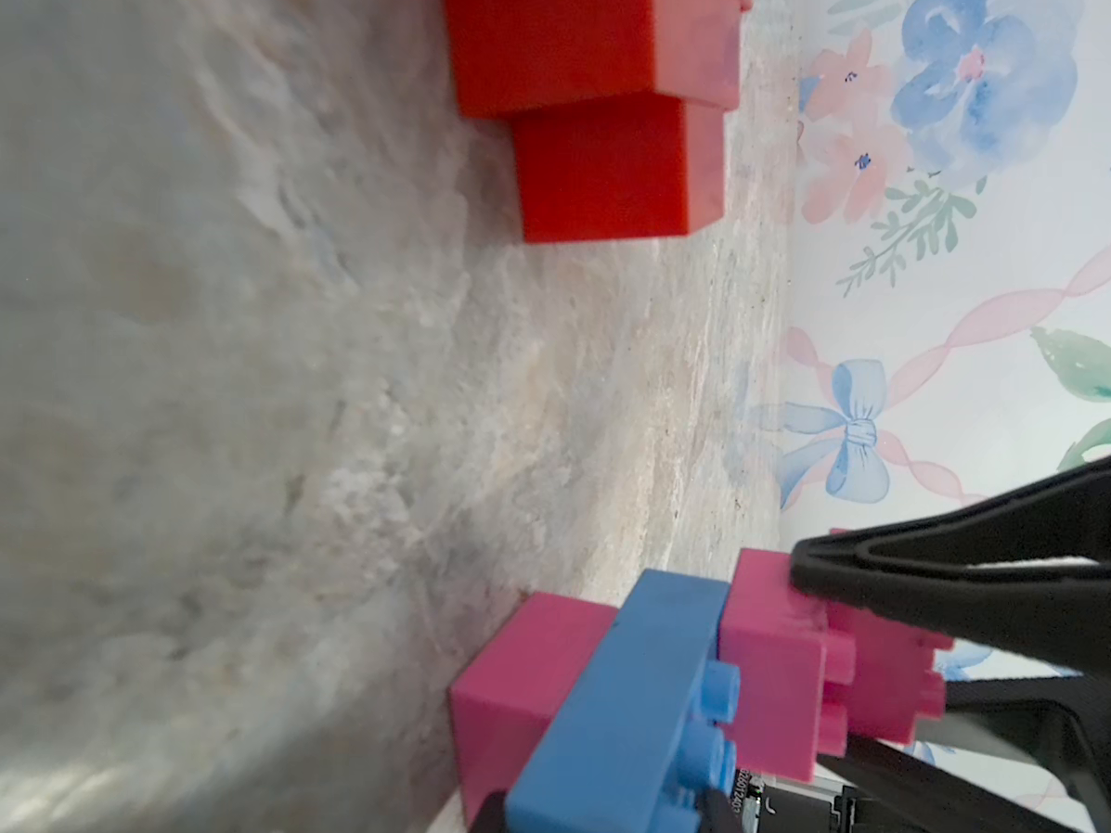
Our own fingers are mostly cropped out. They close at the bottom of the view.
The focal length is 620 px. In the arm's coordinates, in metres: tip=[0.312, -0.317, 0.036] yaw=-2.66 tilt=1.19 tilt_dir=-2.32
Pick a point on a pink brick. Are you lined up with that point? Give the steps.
Pink brick: pixel (517, 696)
Going straight down, the gripper lands at: (483, 778)
Error right in the picture ≈ 0.001 m
Error up in the picture ≈ 0.014 m
Picture right, in the arm's axes = (cos(yaw), sin(yaw)) = (cos(-2.66), sin(-2.66)) = (-0.886, -0.463)
Picture up, in the arm's axes = (-sin(yaw), cos(yaw)) = (0.463, -0.886)
Move = error right * picture right + error up * picture up = 0.001 * (-0.886, -0.463) + 0.014 * (0.463, -0.886) = (0.006, -0.013) m
New position = tip + move = (0.312, -0.317) + (0.006, -0.013) = (0.318, -0.330) m
Length of the move = sqrt(0.006^2 + (-0.013)^2) = 0.014 m
Lined up (within 0.02 m)? 0.014 < 0.02, so yes
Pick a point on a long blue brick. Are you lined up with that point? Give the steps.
Long blue brick: pixel (621, 762)
Going straight down, the gripper lands at: (483, 778)
Error right in the picture ≈ -0.006 m (measured in the arm's xy plane; from this camera angle, the point appears right of the landing spot)
Error up in the picture ≈ 0.014 m
Picture right, in the arm's axes = (cos(yaw), sin(yaw)) = (cos(-2.66), sin(-2.66)) = (-0.886, -0.463)
Picture up, in the arm's axes = (-sin(yaw), cos(yaw)) = (0.463, -0.886)
Move = error right * picture right + error up * picture up = -0.006 * (-0.886, -0.463) + 0.014 * (0.463, -0.886) = (0.012, -0.010) m
New position = tip + move = (0.312, -0.317) + (0.012, -0.010) = (0.324, -0.327) m
Length of the move = sqrt(0.012^2 + (-0.010)^2) = 0.016 m
Lined up (within 0.02 m)? 0.016 < 0.02, so yes
